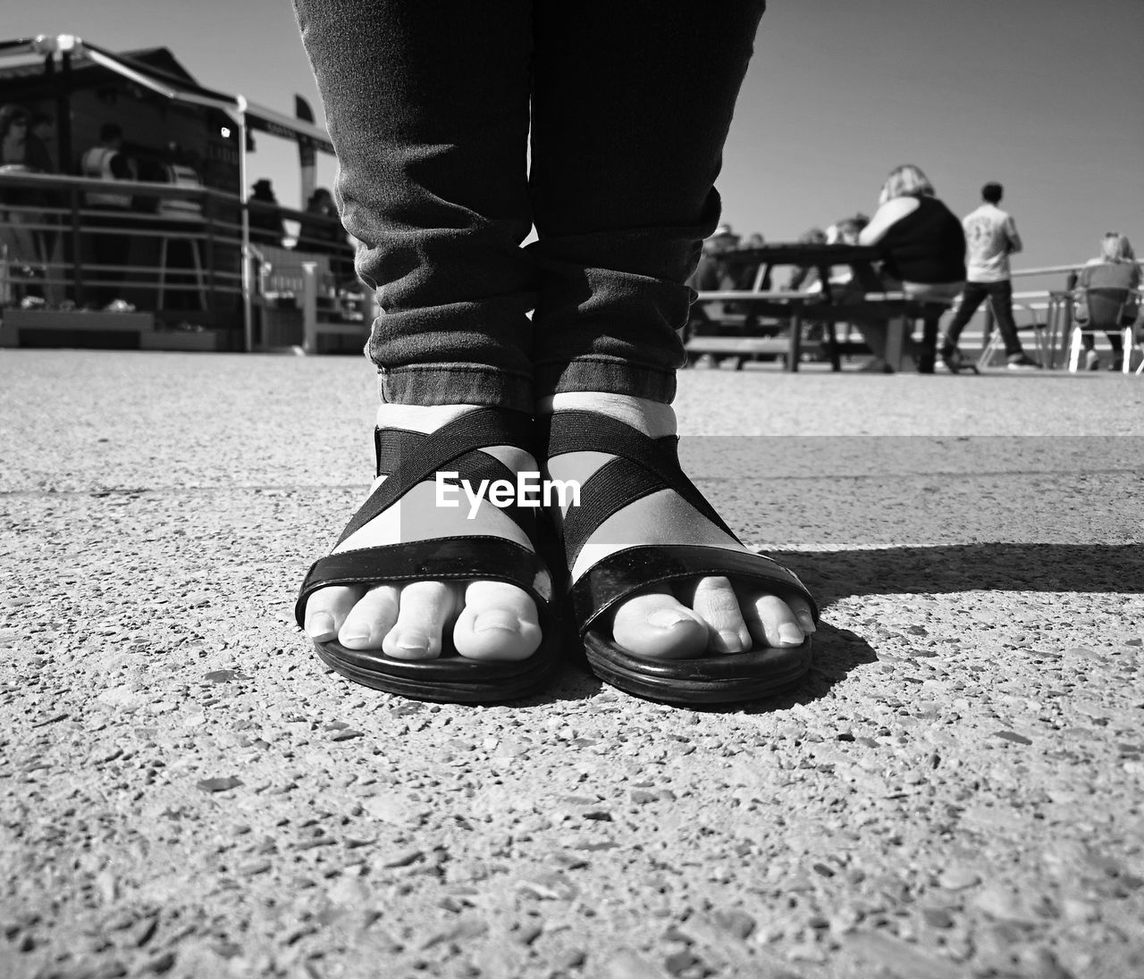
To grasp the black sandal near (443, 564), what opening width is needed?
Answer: approximately 97 millimetres
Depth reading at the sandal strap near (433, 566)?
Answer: approximately 554 millimetres
